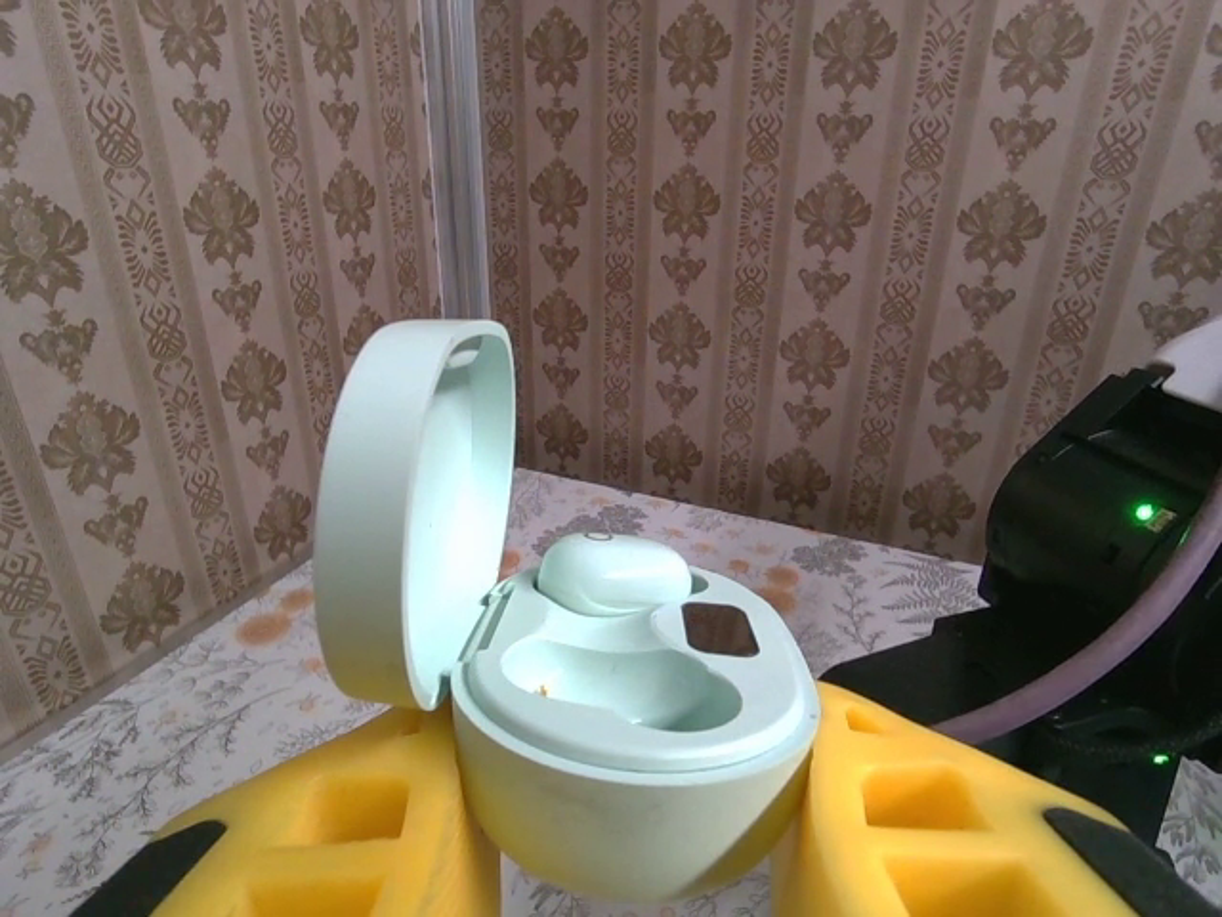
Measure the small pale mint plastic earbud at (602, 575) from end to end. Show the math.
True size: about 2.0 cm
Endpoints: (539, 575), (690, 575)
Apparent size = 690 - 539 = 151 px
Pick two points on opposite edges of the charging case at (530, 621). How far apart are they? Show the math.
True size: about 5.6 cm
Endpoints: (334, 417), (759, 858)
Apparent size = sqrt((759 - 334)^2 + (858 - 417)^2) = 612 px
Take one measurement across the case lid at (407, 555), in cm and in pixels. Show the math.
True size: about 3.6 cm
Endpoints: (392, 704), (432, 322)
Apparent size = sqrt((432 - 392)^2 + (704 - 322)^2) = 384 px
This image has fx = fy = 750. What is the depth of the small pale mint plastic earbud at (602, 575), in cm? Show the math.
Distance = focal length * true size / apparent size = 750 * 2.0 / 151 = 9.9 cm
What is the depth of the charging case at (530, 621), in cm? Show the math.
Distance = focal length * true size / apparent size = 750 * 5.6 / 612 = 6.9 cm
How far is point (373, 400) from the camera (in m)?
0.06
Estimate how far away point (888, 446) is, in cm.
73.5
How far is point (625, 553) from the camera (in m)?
0.10
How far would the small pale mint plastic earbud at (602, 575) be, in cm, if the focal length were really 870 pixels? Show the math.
Distance = focal length * true size / apparent size = 870 * 2.0 / 151 = 11.5 cm
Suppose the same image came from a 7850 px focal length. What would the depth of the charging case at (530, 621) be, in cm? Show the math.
Distance = focal length * true size / apparent size = 7850 * 5.6 / 612 = 71.8 cm
